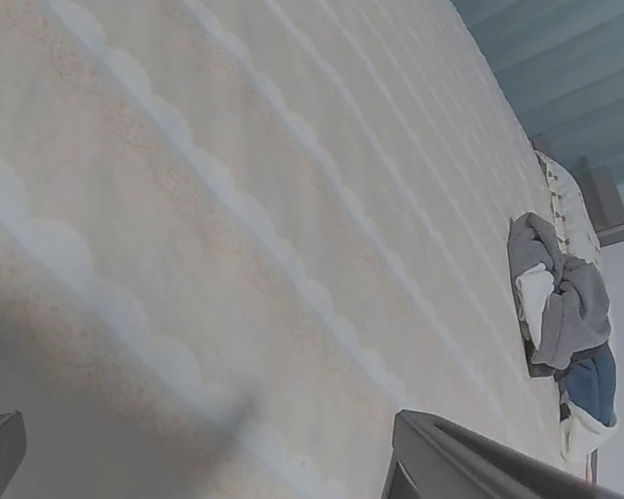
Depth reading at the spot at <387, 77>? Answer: 373 millimetres from the camera.
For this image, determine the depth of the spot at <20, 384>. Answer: Depth: 90 millimetres.
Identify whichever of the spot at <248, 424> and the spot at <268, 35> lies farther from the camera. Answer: The spot at <268, 35> sits farther back.
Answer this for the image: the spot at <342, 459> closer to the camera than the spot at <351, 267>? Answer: Yes
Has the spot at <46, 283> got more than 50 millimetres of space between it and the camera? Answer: Yes
